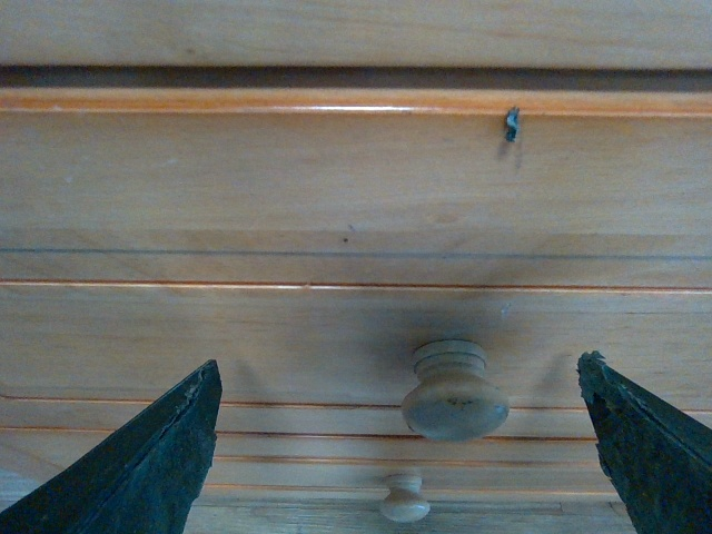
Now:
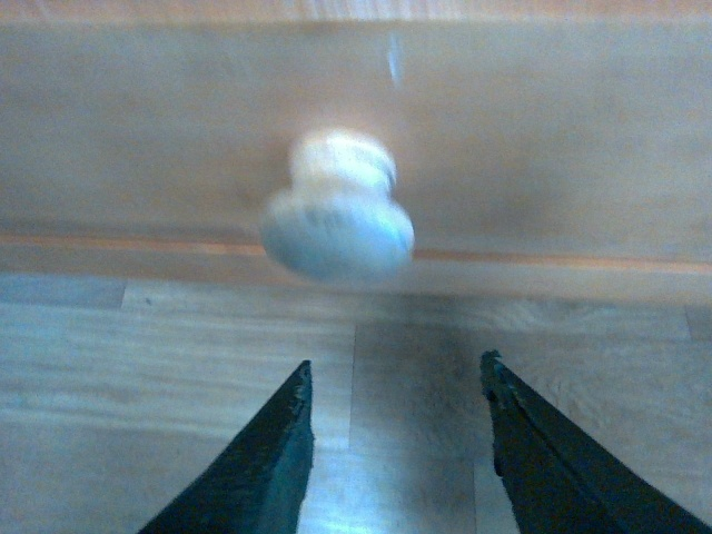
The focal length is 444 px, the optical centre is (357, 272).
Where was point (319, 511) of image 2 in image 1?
out of view
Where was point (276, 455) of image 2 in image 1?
on the gripper
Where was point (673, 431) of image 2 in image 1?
out of view
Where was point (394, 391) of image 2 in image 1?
out of view
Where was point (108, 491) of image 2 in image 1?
out of view
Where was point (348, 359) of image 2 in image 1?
out of view
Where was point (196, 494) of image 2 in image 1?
on the gripper
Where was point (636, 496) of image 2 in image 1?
on the gripper
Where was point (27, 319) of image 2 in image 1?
out of view
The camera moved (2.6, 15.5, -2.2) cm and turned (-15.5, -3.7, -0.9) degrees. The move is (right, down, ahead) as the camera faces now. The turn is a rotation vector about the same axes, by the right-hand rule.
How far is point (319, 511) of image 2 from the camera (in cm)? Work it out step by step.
In image 1: out of view, so can't triangulate
Depth by eye ≈ 34.8 cm
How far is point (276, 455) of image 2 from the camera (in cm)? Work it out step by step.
In image 1: it moves with the camera, so can't triangulate
Depth by eye ≈ 7.0 cm
